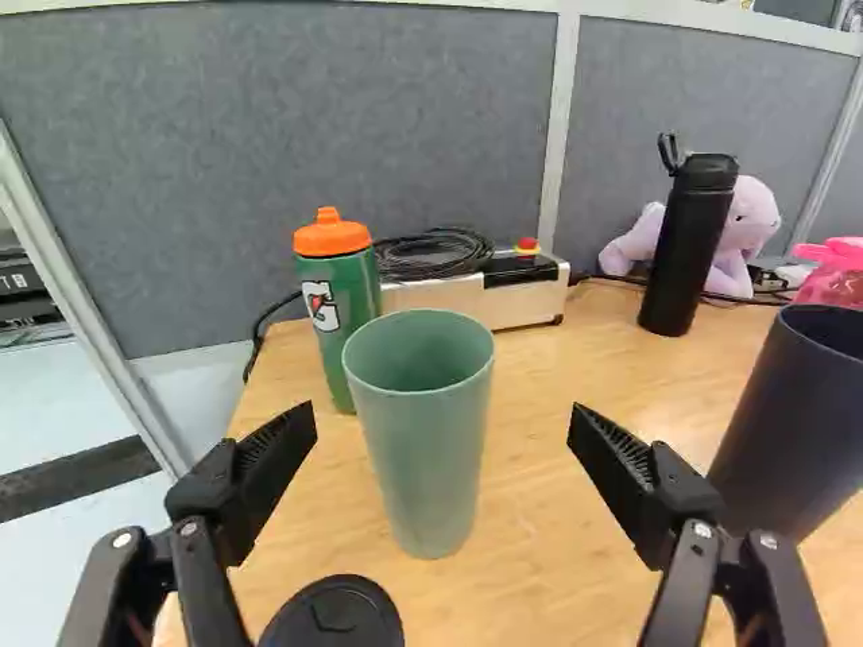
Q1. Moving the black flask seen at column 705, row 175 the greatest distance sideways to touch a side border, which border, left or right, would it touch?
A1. left

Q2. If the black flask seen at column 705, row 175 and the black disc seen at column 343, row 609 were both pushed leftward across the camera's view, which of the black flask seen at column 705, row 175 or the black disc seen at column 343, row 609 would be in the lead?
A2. the black disc

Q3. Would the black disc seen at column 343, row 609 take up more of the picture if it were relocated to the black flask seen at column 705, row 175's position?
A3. no

